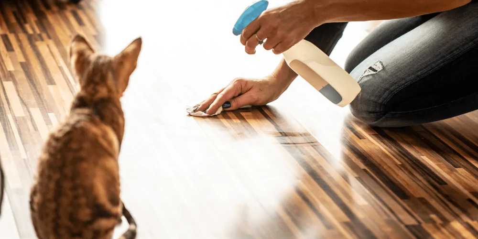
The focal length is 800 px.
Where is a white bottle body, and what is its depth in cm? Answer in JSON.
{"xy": [321, 73], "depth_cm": 156.5}
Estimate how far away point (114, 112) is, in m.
1.100
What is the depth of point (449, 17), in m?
1.667
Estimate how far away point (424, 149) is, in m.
1.622
